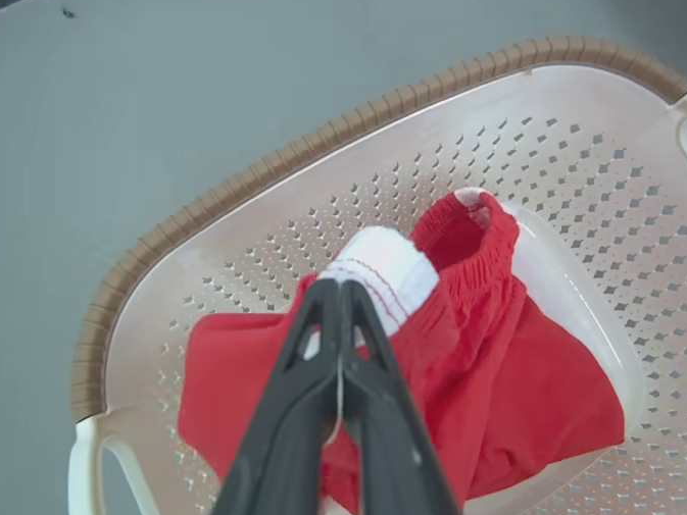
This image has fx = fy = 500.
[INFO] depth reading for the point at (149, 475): 8.0 in
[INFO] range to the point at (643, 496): 9.1 in
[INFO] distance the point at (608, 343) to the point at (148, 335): 10.8 in
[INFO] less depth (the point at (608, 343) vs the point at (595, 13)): the point at (608, 343)
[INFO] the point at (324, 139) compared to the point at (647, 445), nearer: the point at (324, 139)
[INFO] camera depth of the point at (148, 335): 8.9 in
